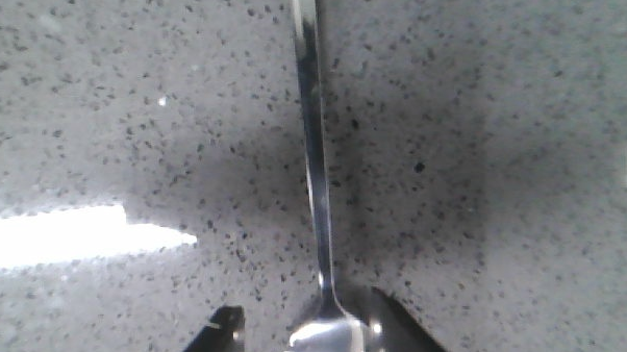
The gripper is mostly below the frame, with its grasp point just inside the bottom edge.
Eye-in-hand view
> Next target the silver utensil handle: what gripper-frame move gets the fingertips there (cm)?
Left by 0.2 cm, then up by 5.3 cm, then forward by 7.1 cm.
